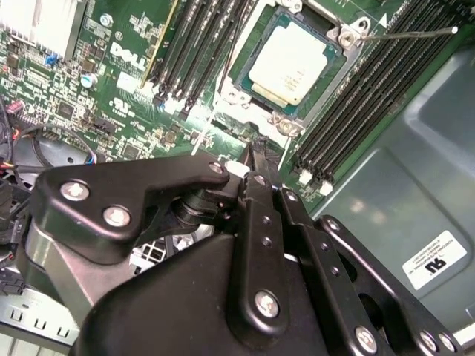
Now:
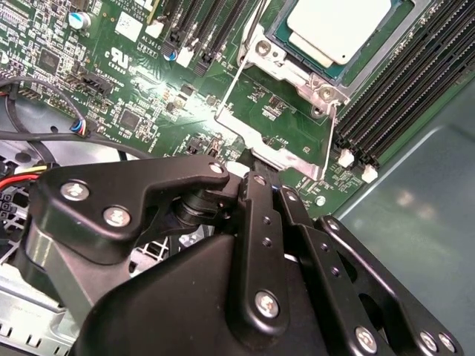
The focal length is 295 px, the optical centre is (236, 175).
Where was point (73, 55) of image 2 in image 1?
[85, 105]
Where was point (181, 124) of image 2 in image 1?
[172, 153]
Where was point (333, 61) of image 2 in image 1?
[288, 103]
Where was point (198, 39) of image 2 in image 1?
[181, 90]
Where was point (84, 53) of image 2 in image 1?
[93, 103]
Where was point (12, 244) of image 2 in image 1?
hidden
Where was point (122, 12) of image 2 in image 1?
[122, 72]
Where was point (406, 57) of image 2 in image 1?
[345, 96]
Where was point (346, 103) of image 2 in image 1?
[302, 133]
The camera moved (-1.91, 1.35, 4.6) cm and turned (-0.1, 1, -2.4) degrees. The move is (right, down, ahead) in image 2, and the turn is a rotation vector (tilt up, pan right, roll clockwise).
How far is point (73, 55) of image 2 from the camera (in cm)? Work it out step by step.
Same point in image 1: (85, 105)
Lens distortion: small
With the camera's turn undone = (85, 105) rotated by (0.1, -1, 2.4) degrees = (81, 97)
Parallax in y = 97 − 55 = 42 px
Pixels from centre = 97 − 175 = -78 px
Depth = (focal length × move down − pixels from centre × move ahead) / parallax = (295 × 1.35 − (-78) × 4.6) / 42 = (398.25 − (-358.8)) / 42 = 757.05 / 42 = 18.0 cm
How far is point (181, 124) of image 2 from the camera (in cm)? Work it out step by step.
Same point in image 1: (172, 153)
Lens distortion: small
With the camera's turn undone = (172, 153) rotated by (0.1, -1, 2.4) degrees = (168, 150)
Parallax in y = 150 − 124 = 26 px
Pixels from centre = 150 − 175 = -25 px
Depth = (focal length × move down − pixels from centre × move ahead) / parallax = (295 × 1.35 − (-25) × 4.6) / 26 = (398.25 − (-115)) / 26 = 513.25 / 26 = 19.7 cm
